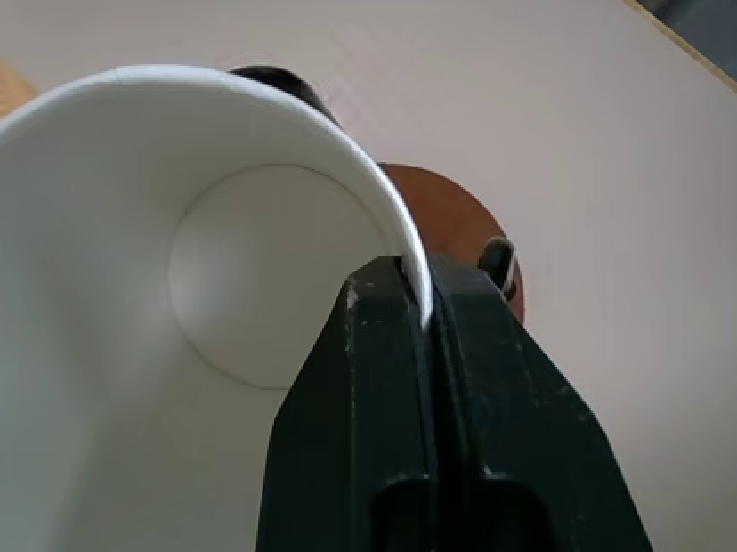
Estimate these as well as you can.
What depth does the camera see the spot at pixel x=682, y=52 at? I need it in m. Roughly is fine.
=> The spot at pixel x=682, y=52 appears at a camera distance of 0.26 meters.
What depth does the camera see the spot at pixel x=364, y=129 at? I need it in m. Roughly is fine.
=> The spot at pixel x=364, y=129 appears at a camera distance of 0.28 meters.
What depth does the camera see the spot at pixel x=226, y=212 at? I need it in m. Roughly is fine.
=> The spot at pixel x=226, y=212 appears at a camera distance of 0.14 meters.
What depth does the camera see the spot at pixel x=34, y=371 at? I need it in m. Roughly is fine.
=> The spot at pixel x=34, y=371 appears at a camera distance of 0.11 meters.
What depth does the camera see the spot at pixel x=412, y=31 at? I need it in m. Roughly is fine.
=> The spot at pixel x=412, y=31 appears at a camera distance of 0.28 meters.
What depth does the camera see the spot at pixel x=139, y=296 at? I need it in m. Roughly is fine.
=> The spot at pixel x=139, y=296 appears at a camera distance of 0.14 meters.
